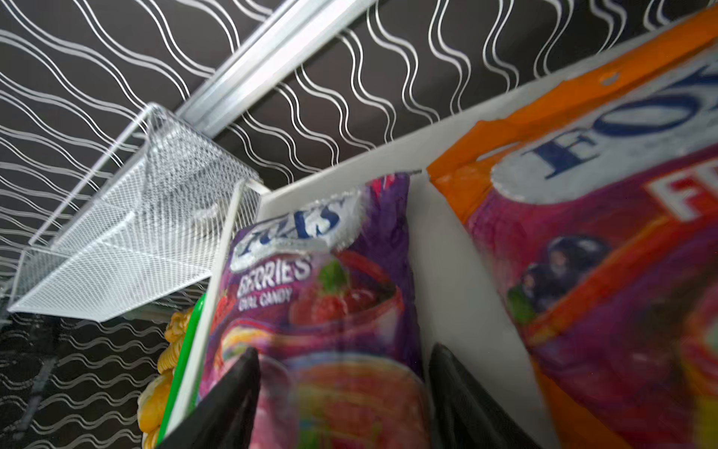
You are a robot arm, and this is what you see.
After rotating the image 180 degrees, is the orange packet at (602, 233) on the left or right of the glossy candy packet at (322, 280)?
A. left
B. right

A.

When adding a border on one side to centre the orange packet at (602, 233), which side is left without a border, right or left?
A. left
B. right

A.

